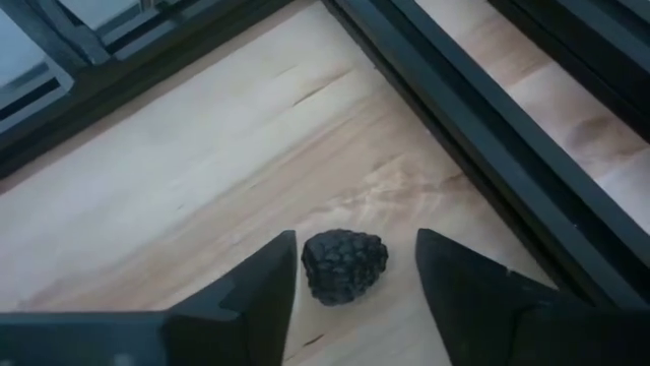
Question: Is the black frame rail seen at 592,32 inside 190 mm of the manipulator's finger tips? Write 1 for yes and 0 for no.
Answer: 1

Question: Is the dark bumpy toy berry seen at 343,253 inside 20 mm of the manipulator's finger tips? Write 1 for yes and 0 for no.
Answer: 1

